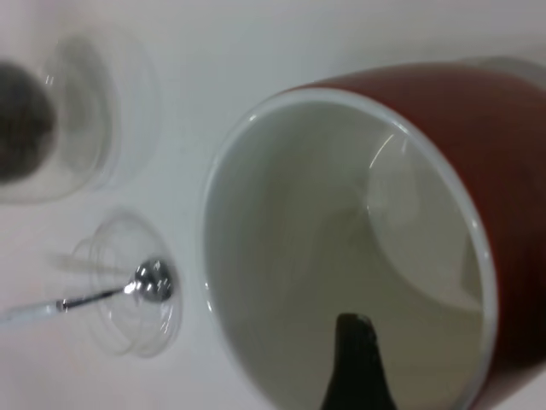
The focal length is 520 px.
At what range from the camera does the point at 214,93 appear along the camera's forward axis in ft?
0.799

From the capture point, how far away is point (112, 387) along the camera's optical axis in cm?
37.5

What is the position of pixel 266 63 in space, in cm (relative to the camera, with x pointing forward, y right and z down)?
(21.9, -0.1, -6.1)

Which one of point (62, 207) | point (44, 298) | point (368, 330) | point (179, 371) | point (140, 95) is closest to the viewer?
point (368, 330)

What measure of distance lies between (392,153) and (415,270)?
0.043m

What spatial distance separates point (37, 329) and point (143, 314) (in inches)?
6.73

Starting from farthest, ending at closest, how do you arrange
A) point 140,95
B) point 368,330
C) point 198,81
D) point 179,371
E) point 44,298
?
point 44,298
point 179,371
point 140,95
point 198,81
point 368,330

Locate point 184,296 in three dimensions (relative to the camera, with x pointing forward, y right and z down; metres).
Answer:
(0.293, -0.047, 0.049)

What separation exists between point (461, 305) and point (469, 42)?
0.086 m

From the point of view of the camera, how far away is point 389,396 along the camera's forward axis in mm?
92

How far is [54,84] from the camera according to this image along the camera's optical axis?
1.108ft

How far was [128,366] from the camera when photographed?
0.353 meters

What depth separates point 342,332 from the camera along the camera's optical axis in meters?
0.114

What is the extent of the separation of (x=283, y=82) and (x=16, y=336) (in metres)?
0.397

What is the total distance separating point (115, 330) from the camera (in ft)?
1.163

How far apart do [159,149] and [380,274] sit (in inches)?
5.75

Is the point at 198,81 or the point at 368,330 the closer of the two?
the point at 368,330

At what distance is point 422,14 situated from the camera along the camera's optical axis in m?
0.171

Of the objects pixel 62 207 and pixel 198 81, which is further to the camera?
pixel 62 207

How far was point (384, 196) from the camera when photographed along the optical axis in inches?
7.50

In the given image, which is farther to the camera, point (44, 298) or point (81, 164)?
point (44, 298)

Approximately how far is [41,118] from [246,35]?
0.135 metres

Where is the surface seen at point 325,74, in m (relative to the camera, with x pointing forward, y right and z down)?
(0.201, 0.022, -0.052)
